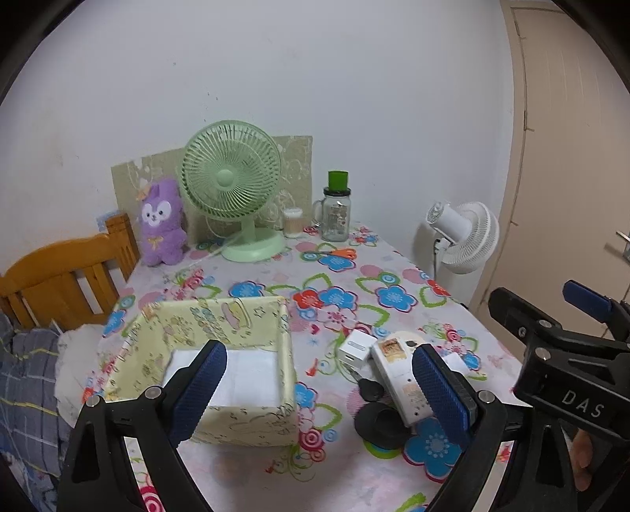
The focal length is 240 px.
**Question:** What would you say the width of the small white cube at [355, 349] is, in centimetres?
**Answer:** My estimate is 4.0 cm.

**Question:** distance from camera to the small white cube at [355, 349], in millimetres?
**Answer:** 316 mm.

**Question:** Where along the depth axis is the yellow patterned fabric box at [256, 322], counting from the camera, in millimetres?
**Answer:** 300 mm or so.

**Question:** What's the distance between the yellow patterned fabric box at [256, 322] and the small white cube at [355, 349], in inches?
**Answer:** 5.3 in or so.

